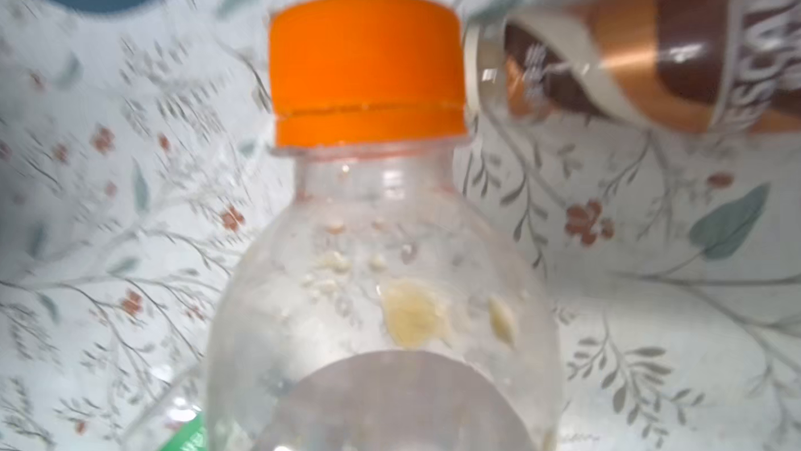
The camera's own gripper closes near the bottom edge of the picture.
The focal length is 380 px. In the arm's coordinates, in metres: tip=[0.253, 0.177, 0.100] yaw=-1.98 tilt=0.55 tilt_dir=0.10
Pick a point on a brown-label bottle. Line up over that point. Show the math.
Brown-label bottle: at (726, 25)
Going straight down, the gripper lands at: (448, 345)
Offset right in the image ≈ 0.085 m
Offset up in the image ≈ 0.102 m
Image right, in the arm's axes = (cos(yaw), sin(yaw)) = (cos(-1.98), sin(-1.98)) = (-0.398, -0.917)
Image up, in the arm's axes = (-sin(yaw), cos(yaw)) = (0.917, -0.398)
Move = offset right × image right + offset up × image up = 0.085 × (-0.398, -0.917) + 0.102 × (0.917, -0.398) = (0.060, -0.119) m
Goal = tip + move = (0.253, 0.177) + (0.060, -0.119) = (0.313, 0.058) m
Distance to move = √(0.060² + (-0.119)²) = 0.133 m
Lined up to begin with (within 0.02 m)? 0.133 ≥ 0.02, so no
